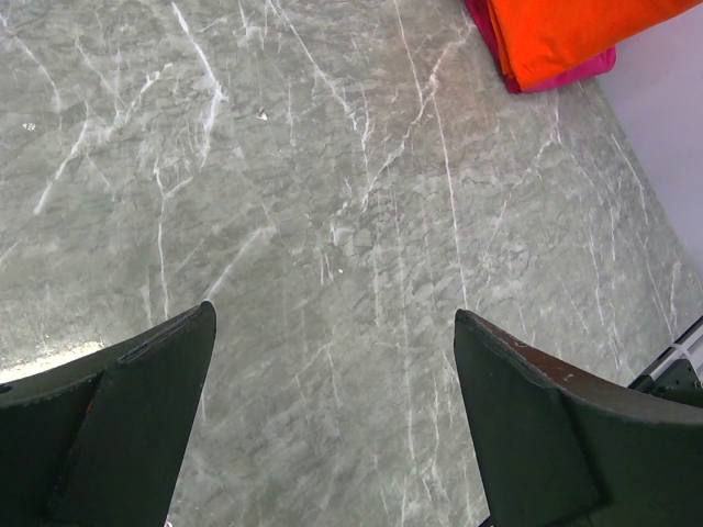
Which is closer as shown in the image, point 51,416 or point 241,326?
point 51,416

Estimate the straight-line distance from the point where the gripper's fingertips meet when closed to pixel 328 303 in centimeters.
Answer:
22.2

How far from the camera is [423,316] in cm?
41.1

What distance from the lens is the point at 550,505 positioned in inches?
3.13

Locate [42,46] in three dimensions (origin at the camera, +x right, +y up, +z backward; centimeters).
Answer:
(-23.3, 16.7, -32.3)

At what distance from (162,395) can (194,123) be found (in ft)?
1.006

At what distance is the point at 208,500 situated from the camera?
0.289 meters

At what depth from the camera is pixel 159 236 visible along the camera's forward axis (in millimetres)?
323

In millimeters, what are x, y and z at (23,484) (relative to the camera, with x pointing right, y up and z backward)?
(-50, -33, -65)

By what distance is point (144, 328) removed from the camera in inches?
11.85

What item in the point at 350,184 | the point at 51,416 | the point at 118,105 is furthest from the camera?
the point at 350,184

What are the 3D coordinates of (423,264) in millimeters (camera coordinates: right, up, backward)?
(73, 2, -428)

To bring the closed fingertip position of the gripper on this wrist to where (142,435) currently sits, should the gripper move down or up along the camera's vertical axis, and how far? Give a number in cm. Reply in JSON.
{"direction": "down", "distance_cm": 2.2}

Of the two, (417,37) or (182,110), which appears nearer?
(182,110)

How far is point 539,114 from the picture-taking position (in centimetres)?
59.5

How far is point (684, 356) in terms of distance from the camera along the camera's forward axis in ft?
1.936

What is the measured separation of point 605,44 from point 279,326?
1.607ft

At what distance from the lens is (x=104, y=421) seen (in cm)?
8.4

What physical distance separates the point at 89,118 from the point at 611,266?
0.613m

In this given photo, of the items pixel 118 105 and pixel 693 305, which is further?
pixel 693 305

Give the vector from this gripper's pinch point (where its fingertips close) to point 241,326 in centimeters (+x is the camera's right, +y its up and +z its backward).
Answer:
(-7.8, -2.9, -18.2)

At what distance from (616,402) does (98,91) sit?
1.278ft

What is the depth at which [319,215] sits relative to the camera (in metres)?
0.390

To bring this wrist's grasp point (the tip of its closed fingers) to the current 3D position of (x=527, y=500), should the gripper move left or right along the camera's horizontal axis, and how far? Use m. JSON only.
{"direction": "right", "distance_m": 0.042}

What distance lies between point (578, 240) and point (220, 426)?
0.485 meters

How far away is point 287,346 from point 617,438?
11.86 inches

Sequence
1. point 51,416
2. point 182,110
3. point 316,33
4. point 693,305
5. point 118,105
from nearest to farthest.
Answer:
point 51,416 < point 118,105 < point 182,110 < point 316,33 < point 693,305
